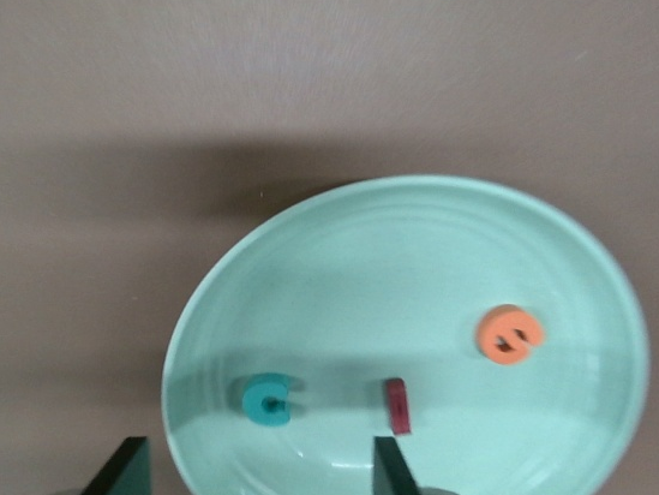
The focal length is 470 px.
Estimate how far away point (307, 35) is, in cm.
16.7
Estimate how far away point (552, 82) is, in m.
0.173
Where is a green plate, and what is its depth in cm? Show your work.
Location: (263, 273)
Opposite edges: (162, 410), (641, 315)
Size in the image = sqrt((641 - 162)**2 + (410 - 315)**2) = 488 px
Real size ~ 19.1 cm
Depth = focal length * real size / size in the image = 470 * 19.1 / 488 = 18.4 cm
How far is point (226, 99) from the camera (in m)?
0.175
